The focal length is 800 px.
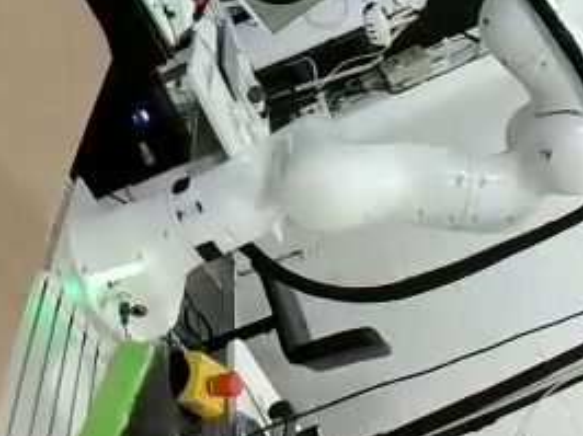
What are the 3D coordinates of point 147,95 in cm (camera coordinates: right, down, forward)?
(-54.5, -45.1, 293.2)

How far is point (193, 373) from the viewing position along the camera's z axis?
1146mm

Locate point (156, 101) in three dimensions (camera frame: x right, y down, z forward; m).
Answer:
(-0.529, -0.442, 3.035)

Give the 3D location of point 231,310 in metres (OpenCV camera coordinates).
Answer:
(-0.336, 0.507, 4.348)

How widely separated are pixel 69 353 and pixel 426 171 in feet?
1.61

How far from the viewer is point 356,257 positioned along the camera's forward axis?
13.600 ft

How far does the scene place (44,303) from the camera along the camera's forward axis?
915 millimetres

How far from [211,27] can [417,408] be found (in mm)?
1696

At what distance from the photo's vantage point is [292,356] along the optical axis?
2962 millimetres

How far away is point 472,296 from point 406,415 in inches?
26.22

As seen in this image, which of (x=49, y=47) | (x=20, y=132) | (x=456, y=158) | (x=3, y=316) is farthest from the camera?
(x=456, y=158)

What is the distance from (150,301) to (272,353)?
275.3 centimetres

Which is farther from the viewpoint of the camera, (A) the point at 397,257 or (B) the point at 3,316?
(A) the point at 397,257

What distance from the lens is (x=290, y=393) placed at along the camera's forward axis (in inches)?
139.12

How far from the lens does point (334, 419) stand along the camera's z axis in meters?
3.29

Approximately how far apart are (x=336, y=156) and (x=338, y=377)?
264.7 cm

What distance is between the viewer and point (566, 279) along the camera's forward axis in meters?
3.31

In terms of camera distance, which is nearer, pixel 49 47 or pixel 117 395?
pixel 117 395

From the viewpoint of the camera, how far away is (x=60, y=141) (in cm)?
80.8

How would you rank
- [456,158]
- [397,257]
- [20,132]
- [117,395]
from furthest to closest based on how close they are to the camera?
[397,257] → [456,158] → [20,132] → [117,395]

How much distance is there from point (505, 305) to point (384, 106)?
2.23m

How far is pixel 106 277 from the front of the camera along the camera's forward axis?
1.01 meters
